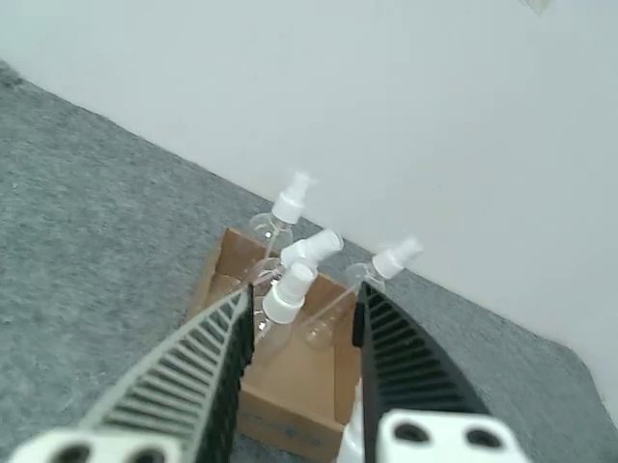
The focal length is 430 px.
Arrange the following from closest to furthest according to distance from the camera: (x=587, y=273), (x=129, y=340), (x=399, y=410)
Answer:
1. (x=399, y=410)
2. (x=129, y=340)
3. (x=587, y=273)

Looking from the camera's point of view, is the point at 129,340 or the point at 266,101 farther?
the point at 266,101

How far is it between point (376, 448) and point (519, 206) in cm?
60.0

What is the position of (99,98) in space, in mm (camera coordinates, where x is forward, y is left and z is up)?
(516, 245, 162)

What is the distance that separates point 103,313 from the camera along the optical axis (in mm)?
314

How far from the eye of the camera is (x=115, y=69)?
500 mm

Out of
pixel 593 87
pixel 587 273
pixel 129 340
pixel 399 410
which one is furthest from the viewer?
pixel 587 273

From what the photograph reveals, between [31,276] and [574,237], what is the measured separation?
25.95 inches

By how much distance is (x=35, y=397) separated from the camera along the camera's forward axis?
0.259 m

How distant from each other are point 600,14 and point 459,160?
0.205 m

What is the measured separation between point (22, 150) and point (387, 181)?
0.413 m

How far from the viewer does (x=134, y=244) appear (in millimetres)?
366

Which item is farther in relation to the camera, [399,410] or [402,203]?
[402,203]

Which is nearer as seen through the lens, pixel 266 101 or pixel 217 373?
pixel 217 373

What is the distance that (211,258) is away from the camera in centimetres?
38.2

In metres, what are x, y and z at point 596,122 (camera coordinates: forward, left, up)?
(0.519, -0.343, 0.136)

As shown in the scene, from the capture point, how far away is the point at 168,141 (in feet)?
1.804

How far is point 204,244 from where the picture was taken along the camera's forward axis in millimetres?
405

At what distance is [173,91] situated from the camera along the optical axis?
0.514 metres

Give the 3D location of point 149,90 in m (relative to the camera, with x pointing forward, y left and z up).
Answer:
(0.513, 0.186, 0.172)

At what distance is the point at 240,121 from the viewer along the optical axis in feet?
1.771

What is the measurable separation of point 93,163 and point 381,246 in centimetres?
40.8

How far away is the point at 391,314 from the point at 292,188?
26.4 centimetres
